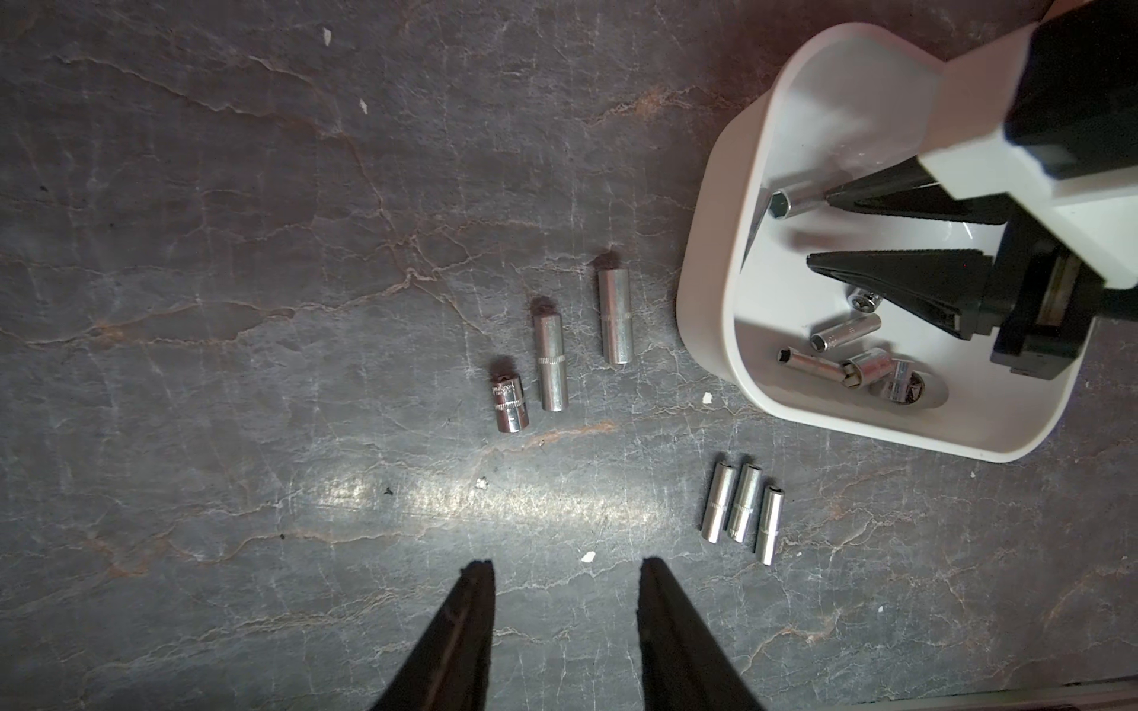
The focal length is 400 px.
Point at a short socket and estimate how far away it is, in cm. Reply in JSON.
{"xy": [511, 416], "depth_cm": 20.7}
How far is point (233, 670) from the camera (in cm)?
19.8
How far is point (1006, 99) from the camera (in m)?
0.113
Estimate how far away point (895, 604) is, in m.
0.315
